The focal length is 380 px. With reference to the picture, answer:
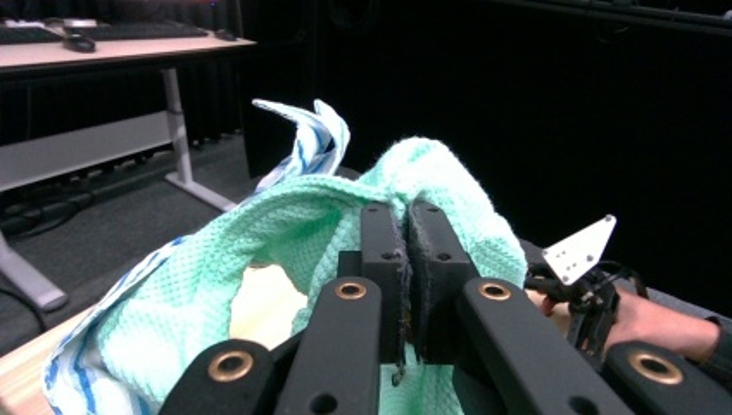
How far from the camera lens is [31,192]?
166.5 cm

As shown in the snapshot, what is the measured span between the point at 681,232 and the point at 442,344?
4.350 feet

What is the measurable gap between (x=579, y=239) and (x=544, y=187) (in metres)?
0.93

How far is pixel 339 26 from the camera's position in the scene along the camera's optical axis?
1503 millimetres

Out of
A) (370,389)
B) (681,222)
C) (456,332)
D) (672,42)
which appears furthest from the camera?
(681,222)

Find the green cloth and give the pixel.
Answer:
(249, 234)

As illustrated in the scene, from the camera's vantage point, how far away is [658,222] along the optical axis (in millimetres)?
1090

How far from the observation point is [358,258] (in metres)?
0.09

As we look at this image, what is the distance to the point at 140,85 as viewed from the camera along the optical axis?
1696mm

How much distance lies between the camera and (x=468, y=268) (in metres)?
0.08

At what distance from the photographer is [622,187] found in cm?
111.5

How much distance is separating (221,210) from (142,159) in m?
0.68

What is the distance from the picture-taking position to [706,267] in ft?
3.46

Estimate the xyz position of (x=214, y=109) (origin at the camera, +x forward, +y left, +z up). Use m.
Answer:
(2.323, 0.941, 0.609)

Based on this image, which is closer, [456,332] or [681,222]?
[456,332]

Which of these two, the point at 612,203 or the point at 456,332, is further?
the point at 612,203

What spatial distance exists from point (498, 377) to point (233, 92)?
8.492ft

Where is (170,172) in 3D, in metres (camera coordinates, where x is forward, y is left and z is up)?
(2.008, 1.056, 0.192)
